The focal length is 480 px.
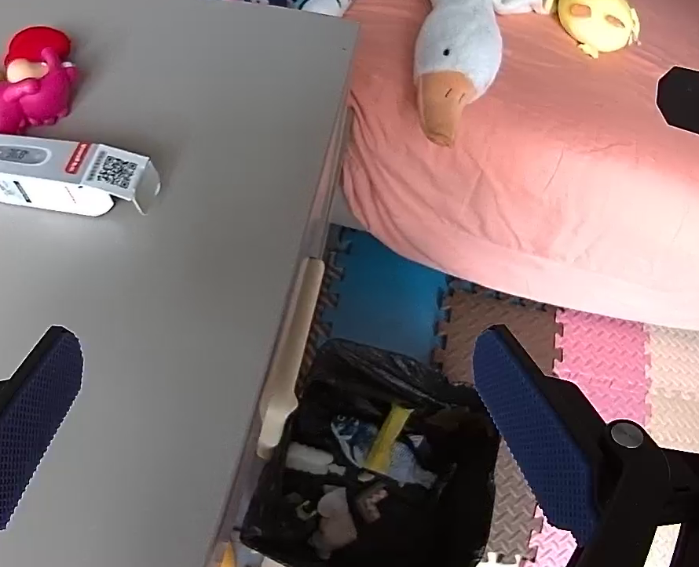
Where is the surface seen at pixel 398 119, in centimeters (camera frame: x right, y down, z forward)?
(8.0, -25.1, 72.1)

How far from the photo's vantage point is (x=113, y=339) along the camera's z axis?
18.4 centimetres

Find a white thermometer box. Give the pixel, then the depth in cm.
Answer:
(18, 175), 18.1 cm

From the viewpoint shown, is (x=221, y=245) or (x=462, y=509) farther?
(x=462, y=509)

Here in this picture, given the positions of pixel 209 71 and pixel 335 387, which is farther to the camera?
pixel 335 387

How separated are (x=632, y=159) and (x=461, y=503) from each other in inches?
25.95

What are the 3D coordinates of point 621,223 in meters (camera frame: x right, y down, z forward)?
(0.519, -0.093, 0.813)

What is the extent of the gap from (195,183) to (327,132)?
0.257ft

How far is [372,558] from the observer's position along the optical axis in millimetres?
769

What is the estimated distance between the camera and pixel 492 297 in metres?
1.098

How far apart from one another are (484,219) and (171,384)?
769mm

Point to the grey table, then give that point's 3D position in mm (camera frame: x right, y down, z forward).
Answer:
[120, 304], at (-97, 11, 192)

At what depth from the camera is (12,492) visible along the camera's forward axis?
67 millimetres

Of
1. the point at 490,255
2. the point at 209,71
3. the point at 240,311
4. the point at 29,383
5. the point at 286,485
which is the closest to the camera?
the point at 29,383

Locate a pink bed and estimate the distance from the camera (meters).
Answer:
(592, 147), 0.736 meters

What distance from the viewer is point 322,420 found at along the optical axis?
0.856 metres

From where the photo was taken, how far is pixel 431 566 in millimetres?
765

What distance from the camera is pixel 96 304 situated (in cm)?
19.0

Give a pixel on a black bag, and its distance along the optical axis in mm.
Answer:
(373, 485), 836 mm

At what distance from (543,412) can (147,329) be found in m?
0.159

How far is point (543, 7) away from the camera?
890mm
